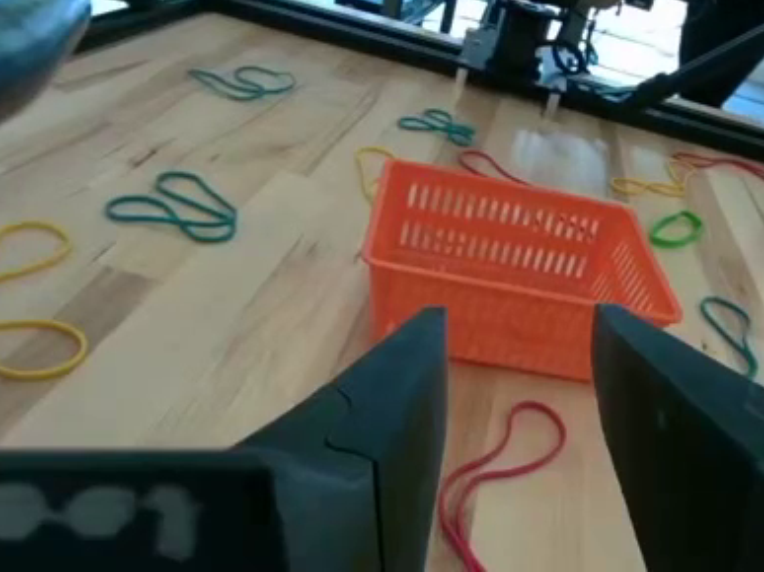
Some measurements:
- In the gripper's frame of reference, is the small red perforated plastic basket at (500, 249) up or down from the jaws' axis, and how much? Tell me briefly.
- Move 4 in down.
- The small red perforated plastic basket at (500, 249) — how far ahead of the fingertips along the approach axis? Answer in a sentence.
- In the gripper's forward direction, the gap from the tips to the small red perforated plastic basket at (500, 249) measures 11 in.
